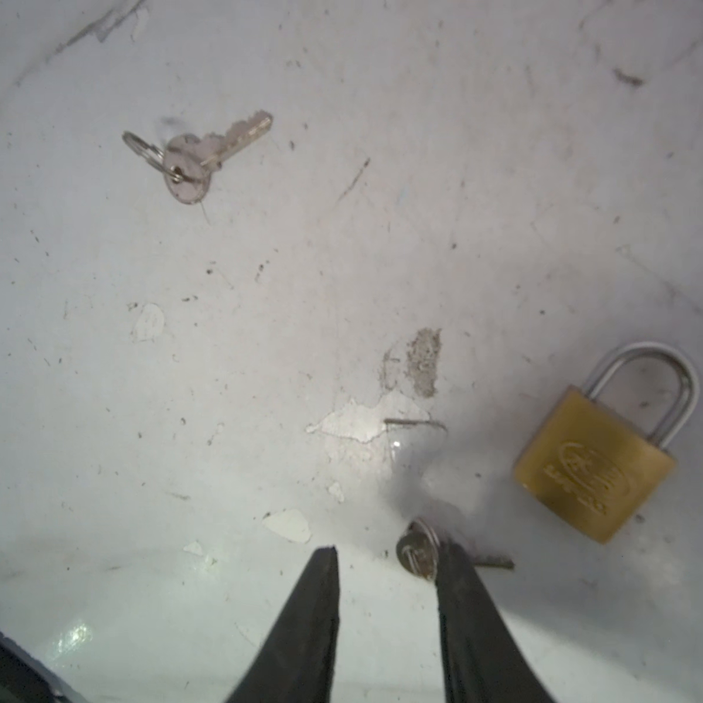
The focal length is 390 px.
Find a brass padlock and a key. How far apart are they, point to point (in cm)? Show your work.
Brass padlock: at (591, 470), depth ~ 8.6 cm
Key: at (193, 157), depth ~ 12.7 cm
Difference in the image plane ~ 13.5 cm
Depth difference = 12.7 - 8.6 = 4.1 cm
Straight-line distance = sqrt(difference in the image plane**2 + depth difference**2) = sqrt(13.5**2 + 4.1**2) = 14.1 cm
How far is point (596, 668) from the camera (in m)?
0.10
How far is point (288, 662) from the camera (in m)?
0.06
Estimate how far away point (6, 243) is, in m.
0.17
